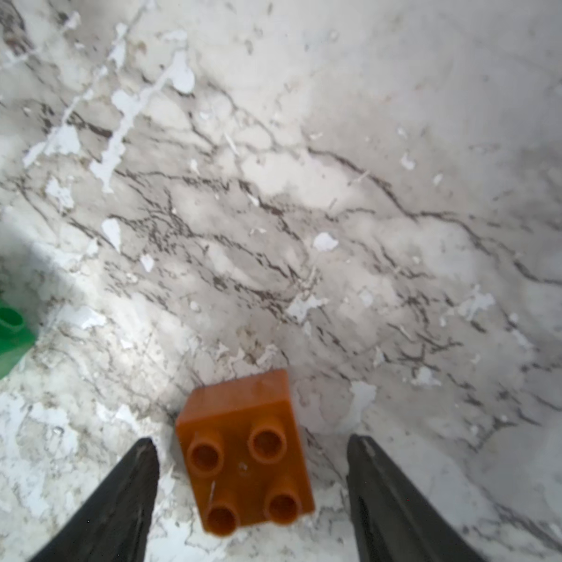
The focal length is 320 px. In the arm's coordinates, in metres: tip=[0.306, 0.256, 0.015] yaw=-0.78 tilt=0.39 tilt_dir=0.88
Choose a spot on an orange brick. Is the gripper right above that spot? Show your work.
Orange brick: pixel (243, 452)
Going straight down, the gripper lands at: (247, 458)
Error right in the picture ≈ -0.001 m
Error up in the picture ≈ 0.009 m
Picture right, in the arm's axes = (cos(yaw), sin(yaw)) = (cos(-0.78), sin(-0.78)) = (0.711, -0.703)
Picture up, in the arm's axes = (-sin(yaw), cos(yaw)) = (0.703, 0.711)
Move = error right × picture right + error up × picture up = -0.001 × (0.711, -0.703) + 0.009 × (0.703, 0.711) = (0.006, 0.007) m
Target = tip + move = (0.306, 0.256) + (0.006, 0.007) = (0.312, 0.263) m
Distance to move = √(0.006² + 0.007²) = 0.009 m
Lined up (within 0.02 m)? 0.009 < 0.02, so yes
